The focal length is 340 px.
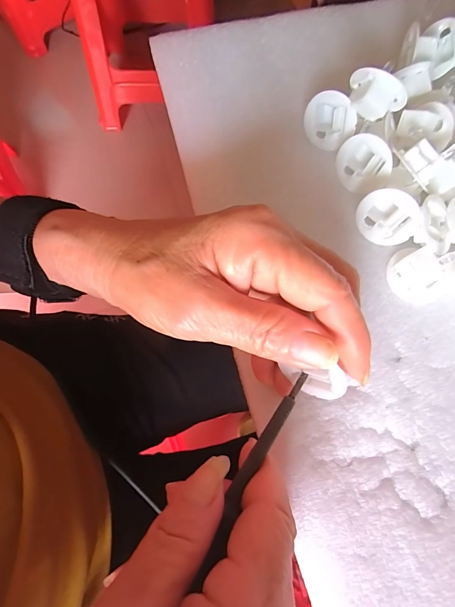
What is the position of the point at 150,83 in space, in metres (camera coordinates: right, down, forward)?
(-0.231, -0.659, 1.012)

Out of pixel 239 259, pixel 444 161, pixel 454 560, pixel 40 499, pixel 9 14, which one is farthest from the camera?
pixel 9 14

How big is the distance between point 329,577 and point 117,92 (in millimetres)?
1241

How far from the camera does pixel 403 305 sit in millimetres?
192

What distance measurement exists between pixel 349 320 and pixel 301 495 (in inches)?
3.63

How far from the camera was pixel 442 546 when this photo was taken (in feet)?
0.519

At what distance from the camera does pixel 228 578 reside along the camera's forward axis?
4.16 inches

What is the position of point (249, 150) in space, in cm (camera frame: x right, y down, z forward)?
(1.4, -10.2, 22.5)

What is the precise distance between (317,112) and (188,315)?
0.159 metres

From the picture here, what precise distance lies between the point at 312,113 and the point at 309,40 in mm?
81

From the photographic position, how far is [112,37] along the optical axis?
1166 mm

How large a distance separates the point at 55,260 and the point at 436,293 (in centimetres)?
20.0

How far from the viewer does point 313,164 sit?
0.220 meters

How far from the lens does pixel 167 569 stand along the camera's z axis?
0.111 metres

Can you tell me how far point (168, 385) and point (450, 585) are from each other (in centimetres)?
25.6

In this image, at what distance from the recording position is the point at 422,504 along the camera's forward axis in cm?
16.4

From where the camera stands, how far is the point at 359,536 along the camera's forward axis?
0.518 feet

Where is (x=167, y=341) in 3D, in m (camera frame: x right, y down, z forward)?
(-0.064, 0.041, 0.361)

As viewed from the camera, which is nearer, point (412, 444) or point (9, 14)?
point (412, 444)

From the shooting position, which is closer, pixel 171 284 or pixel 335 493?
pixel 171 284

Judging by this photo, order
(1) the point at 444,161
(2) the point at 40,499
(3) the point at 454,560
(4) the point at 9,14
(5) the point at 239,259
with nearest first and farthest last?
(5) the point at 239,259 < (3) the point at 454,560 < (1) the point at 444,161 < (2) the point at 40,499 < (4) the point at 9,14

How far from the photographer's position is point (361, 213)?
19.4 cm

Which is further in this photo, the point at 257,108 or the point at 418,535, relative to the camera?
the point at 257,108
